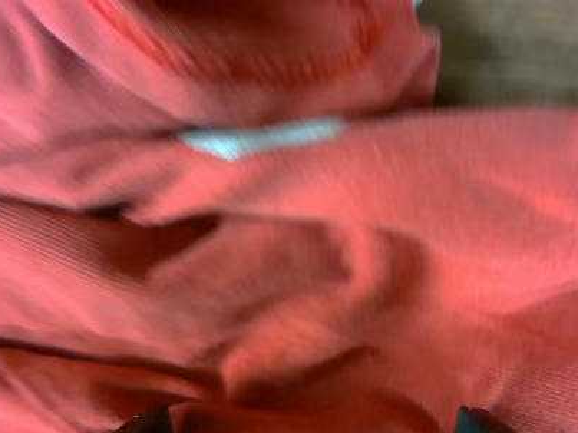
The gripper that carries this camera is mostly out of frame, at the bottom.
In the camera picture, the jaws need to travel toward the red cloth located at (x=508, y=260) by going up.
